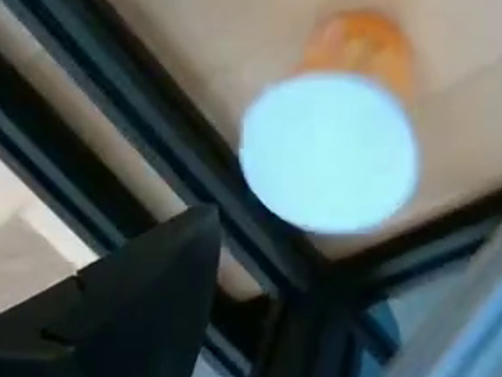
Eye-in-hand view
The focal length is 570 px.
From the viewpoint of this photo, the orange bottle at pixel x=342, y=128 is 13.8 cm away.
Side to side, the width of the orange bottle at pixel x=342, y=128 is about 4.2 cm.
